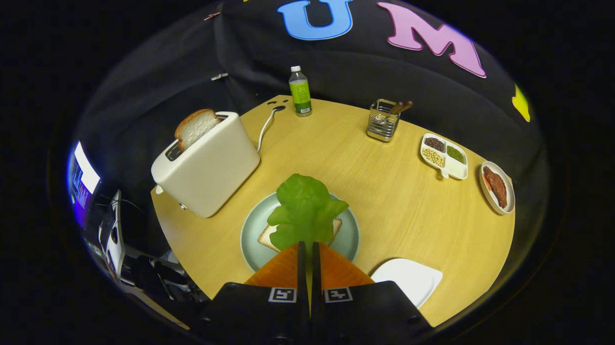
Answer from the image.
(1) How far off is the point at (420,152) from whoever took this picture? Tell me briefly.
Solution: That's 339 millimeters.
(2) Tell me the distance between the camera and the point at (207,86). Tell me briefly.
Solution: Approximately 697 millimeters.
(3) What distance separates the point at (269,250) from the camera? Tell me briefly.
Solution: I'd say 245 millimeters.
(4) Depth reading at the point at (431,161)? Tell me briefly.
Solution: 318 millimeters from the camera.
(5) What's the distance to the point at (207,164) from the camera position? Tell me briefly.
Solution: Its depth is about 263 millimeters.
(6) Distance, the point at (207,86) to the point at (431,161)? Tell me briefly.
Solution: Roughly 1114 millimeters.
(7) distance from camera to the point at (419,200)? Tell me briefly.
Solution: I'd estimate 275 millimeters.
